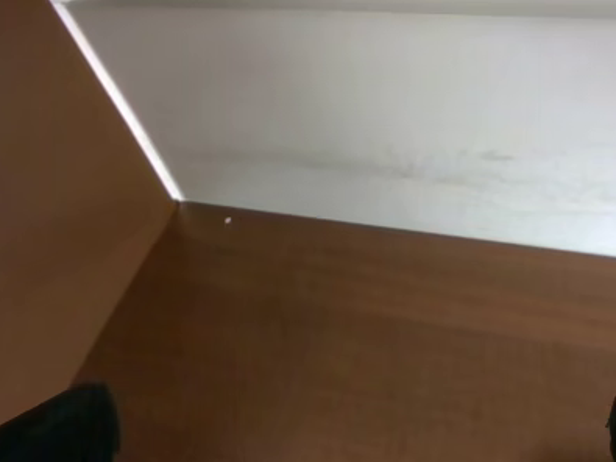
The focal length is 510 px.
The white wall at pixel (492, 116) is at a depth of 57.3 cm.
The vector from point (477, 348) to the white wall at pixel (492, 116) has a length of 29.8 cm.
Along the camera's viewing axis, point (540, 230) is 69.3 cm out.
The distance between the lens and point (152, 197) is 88.7 cm.
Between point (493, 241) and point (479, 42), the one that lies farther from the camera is point (493, 241).
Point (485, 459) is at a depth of 56.0 cm.
